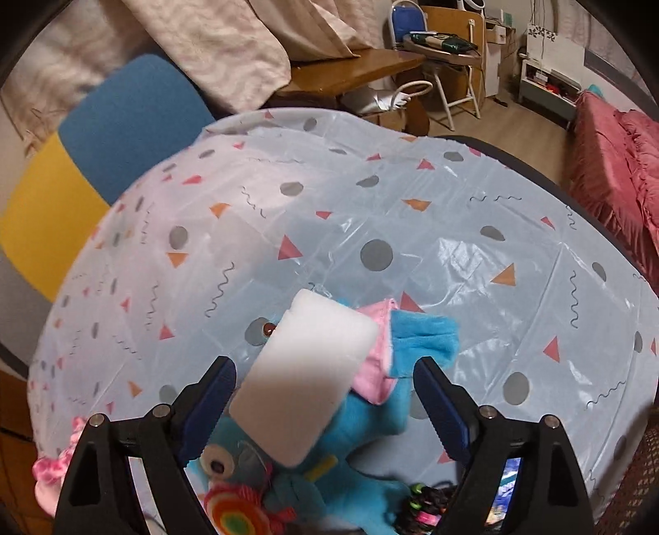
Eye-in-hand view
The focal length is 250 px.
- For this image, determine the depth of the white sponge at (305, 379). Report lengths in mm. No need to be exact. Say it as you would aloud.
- One hundred thirty-one millimetres.
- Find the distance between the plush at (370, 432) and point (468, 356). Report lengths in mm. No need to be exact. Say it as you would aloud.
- One hundred twelve millimetres.
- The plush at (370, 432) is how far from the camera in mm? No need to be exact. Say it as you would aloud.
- One hundred fifty-one millimetres.
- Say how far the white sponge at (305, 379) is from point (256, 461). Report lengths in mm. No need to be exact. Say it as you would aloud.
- Seventy-six millimetres.
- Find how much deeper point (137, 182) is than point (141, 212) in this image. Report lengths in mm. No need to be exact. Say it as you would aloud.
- Eighty-eight millimetres.
